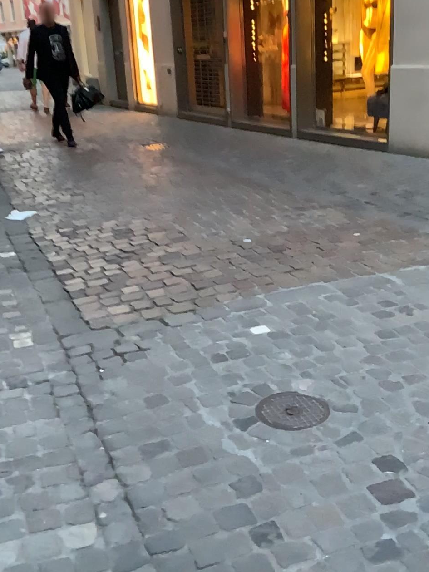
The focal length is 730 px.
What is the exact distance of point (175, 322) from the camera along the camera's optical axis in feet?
11.0

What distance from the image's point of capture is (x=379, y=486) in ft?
6.73

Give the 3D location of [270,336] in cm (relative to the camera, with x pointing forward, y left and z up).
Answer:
(311, -24, -22)

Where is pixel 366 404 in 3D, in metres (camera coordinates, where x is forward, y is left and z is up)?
(2.50, -0.52, -0.41)

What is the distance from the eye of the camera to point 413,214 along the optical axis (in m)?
4.94

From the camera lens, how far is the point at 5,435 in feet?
8.07

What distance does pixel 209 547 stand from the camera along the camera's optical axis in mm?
1881

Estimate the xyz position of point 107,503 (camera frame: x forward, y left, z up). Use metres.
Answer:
(2.09, 0.31, -0.62)

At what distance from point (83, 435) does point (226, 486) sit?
590 millimetres

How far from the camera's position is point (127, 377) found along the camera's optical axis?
2858mm

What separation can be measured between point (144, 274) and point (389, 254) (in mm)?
1389

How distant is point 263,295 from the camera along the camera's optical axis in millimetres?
3592

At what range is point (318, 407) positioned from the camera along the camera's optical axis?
2508 mm

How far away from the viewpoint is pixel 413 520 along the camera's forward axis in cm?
190
